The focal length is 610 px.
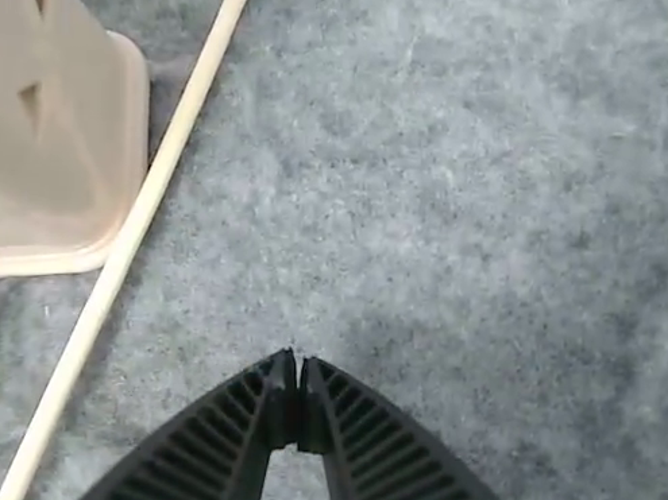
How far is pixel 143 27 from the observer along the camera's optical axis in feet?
0.61

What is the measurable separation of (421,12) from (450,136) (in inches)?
1.51

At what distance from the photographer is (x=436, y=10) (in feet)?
0.56

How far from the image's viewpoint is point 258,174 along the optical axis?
16.6cm

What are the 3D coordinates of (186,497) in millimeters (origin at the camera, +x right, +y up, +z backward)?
(-22, -37, -89)

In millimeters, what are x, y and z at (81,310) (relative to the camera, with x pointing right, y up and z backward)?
(-68, -16, -164)

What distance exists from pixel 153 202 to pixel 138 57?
0.04m

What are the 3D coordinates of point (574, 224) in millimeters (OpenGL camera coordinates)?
(58, 6, -146)

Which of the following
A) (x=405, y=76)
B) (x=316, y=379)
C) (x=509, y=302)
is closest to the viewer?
(x=316, y=379)

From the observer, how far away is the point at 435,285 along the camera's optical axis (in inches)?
5.84

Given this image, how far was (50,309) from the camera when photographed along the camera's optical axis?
166 mm

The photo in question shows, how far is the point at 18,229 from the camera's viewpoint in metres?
0.15

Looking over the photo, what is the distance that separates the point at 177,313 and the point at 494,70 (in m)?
0.10

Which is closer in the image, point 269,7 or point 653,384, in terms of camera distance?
point 653,384

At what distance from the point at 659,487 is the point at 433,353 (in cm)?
5.5

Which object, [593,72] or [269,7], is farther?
[269,7]

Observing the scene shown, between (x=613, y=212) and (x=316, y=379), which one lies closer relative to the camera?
(x=316, y=379)

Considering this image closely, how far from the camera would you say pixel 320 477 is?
0.14m

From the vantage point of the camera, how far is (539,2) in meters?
0.17

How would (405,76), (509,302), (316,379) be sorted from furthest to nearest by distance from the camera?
1. (405,76)
2. (509,302)
3. (316,379)

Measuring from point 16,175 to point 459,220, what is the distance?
10.1 cm

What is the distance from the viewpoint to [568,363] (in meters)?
0.14

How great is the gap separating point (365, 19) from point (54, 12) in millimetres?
80
